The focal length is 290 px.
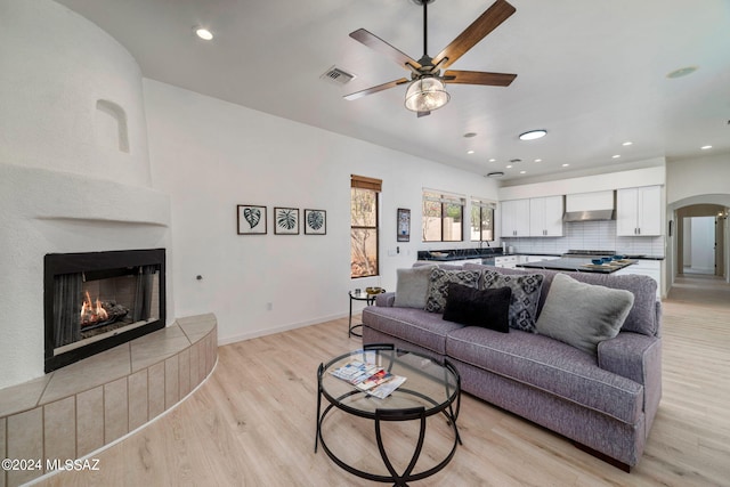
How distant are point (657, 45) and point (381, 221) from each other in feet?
11.8

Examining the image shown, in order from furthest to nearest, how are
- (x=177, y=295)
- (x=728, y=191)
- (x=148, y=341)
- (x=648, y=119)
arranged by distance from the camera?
(x=728, y=191)
(x=648, y=119)
(x=177, y=295)
(x=148, y=341)

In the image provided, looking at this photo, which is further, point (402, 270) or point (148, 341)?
point (402, 270)

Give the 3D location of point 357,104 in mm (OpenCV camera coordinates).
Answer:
(-87, -1629, 3336)

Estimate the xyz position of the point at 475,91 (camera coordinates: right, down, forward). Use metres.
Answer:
(1.17, -1.62, 3.04)

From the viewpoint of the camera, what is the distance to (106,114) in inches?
89.3

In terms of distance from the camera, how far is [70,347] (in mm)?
1984

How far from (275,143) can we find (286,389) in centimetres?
290

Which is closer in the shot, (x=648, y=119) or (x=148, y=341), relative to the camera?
(x=148, y=341)

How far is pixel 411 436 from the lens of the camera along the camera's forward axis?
181 cm

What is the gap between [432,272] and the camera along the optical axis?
3.08 m

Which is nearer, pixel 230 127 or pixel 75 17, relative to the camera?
pixel 75 17

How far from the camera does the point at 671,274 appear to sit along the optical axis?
6.76 m

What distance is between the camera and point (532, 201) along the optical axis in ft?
23.6

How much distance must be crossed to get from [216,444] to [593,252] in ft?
25.3

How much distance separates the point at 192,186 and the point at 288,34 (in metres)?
1.88

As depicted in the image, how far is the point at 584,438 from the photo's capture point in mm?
1646

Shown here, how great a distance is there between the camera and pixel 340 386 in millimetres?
1726

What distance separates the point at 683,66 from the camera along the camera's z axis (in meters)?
2.59

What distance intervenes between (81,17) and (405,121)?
3152mm

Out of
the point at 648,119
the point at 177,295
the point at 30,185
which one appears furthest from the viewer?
the point at 648,119

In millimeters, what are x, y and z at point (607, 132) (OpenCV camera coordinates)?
(3627, -1656, 4266)

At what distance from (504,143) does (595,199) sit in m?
3.18
